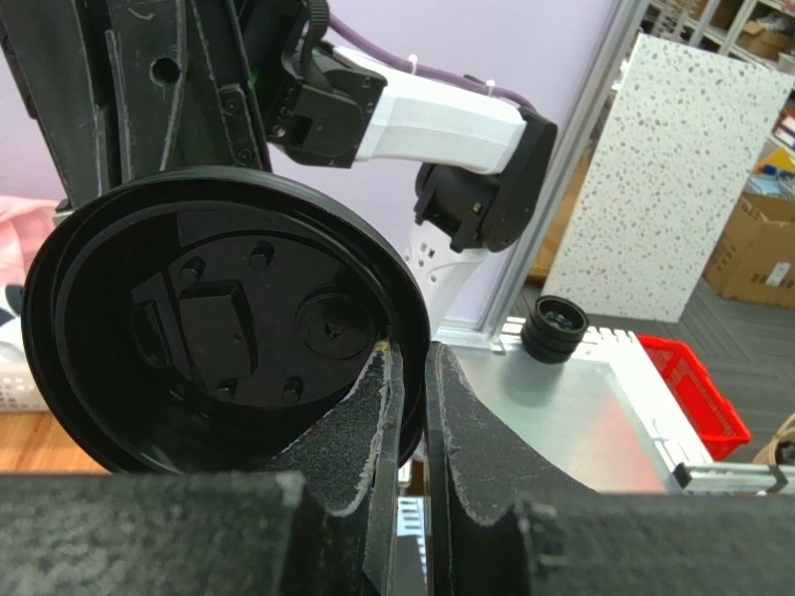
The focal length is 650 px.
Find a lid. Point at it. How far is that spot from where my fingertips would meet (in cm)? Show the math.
Where the fingertips would meet: pixel (414, 361), depth ~ 14.9 cm
Lid: pixel (220, 293), depth ~ 14.9 cm
Forward = object depth - fingertip depth = 14.9 - 14.9 = 0.0 cm
Right of the fingertips ~ -4.5 cm
Down from the fingertips ~ -1.5 cm
Straight-line distance = sqrt(forward**2 + right**2 + down**2) = sqrt(0.0**2 + (-4.5)**2 + (-1.5)**2) = 4.7 cm
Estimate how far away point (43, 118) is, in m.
0.184
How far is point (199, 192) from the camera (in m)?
0.128
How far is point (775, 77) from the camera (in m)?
2.385
